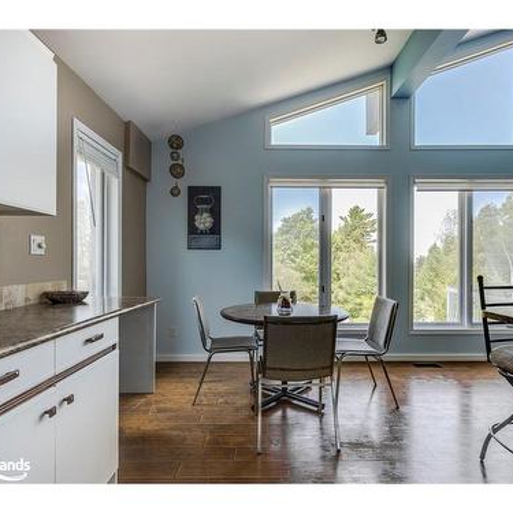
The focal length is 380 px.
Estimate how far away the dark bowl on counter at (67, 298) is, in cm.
220.5
